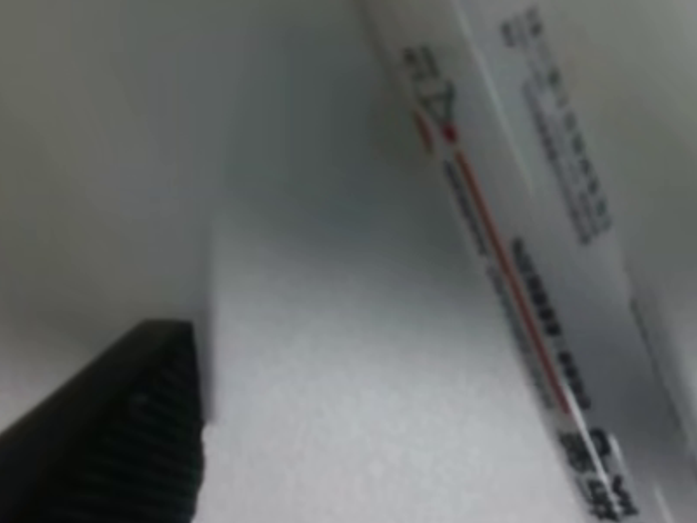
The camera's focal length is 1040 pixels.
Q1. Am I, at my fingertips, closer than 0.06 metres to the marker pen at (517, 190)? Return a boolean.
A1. True

